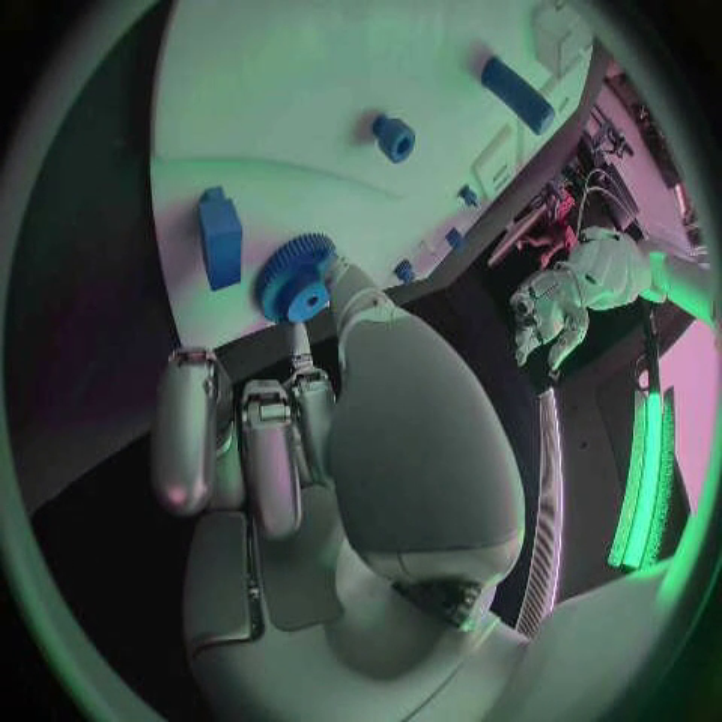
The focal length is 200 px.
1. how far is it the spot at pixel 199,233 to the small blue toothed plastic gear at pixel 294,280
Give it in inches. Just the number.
2.3
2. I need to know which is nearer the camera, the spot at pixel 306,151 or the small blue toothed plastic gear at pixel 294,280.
spot at pixel 306,151
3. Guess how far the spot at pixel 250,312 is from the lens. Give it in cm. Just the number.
13.2
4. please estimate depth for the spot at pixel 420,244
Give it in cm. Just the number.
22.7
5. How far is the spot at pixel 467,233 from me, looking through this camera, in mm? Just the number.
312
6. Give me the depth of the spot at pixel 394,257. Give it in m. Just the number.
0.215
